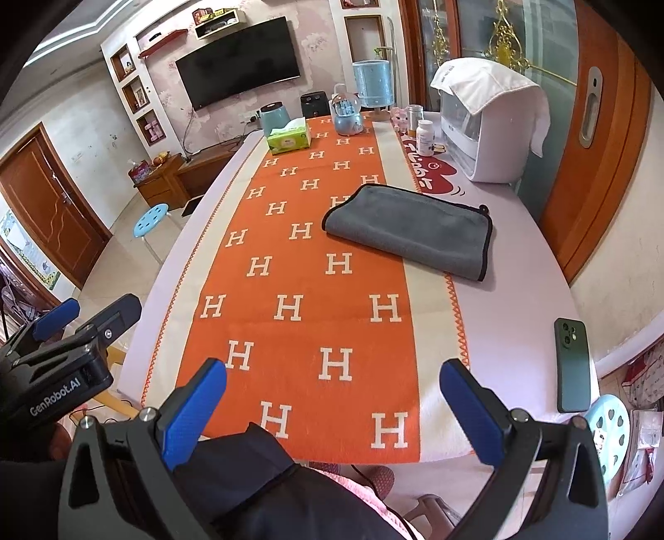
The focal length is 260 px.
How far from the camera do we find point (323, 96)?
169.0 centimetres

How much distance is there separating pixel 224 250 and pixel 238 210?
0.467ft

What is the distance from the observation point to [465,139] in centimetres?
45.2

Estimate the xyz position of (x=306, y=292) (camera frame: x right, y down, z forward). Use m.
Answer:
(-0.044, 0.011, 0.407)

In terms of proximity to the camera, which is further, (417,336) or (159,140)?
(159,140)

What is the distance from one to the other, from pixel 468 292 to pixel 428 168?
38.2 cm

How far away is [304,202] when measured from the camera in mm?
554

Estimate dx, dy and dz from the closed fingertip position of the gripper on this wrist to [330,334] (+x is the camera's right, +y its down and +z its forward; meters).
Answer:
(-0.005, 0.033, 0.227)

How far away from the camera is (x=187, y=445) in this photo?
0.072 meters

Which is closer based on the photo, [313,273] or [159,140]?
[313,273]

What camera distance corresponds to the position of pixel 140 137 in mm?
1852

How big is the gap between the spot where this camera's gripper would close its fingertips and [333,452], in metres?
0.212

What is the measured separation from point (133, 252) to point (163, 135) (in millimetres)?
1303

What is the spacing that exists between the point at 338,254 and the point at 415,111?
1.844 ft

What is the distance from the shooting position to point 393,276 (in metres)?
0.397

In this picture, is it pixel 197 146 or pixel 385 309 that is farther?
pixel 197 146

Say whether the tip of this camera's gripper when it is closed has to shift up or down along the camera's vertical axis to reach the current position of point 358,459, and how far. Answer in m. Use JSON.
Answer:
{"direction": "down", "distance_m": 0.171}

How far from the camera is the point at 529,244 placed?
1.270 feet

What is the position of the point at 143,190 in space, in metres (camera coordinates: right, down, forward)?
(-2.041, -1.017, 2.032)

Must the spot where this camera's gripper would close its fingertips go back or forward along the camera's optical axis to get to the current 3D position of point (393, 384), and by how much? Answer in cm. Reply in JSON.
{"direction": "forward", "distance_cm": 17.1}

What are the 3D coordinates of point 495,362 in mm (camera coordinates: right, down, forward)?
(224, 106, 287)

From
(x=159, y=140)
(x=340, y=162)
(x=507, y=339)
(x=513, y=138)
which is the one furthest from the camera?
(x=159, y=140)

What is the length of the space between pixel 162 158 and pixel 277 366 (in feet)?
8.993

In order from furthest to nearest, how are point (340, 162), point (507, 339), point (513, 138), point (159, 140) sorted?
1. point (159, 140)
2. point (340, 162)
3. point (513, 138)
4. point (507, 339)

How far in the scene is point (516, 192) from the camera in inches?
20.35

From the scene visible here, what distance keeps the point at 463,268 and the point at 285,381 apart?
12.34 inches

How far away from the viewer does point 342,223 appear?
445 mm
